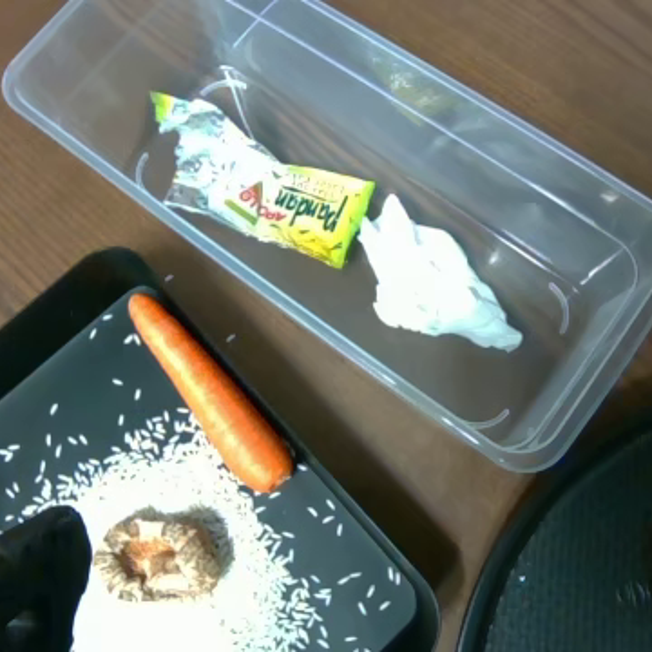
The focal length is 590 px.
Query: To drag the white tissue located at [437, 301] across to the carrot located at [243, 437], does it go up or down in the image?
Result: down
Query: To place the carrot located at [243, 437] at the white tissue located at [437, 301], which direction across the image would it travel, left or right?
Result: right
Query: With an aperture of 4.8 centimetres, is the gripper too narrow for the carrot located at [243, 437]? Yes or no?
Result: no
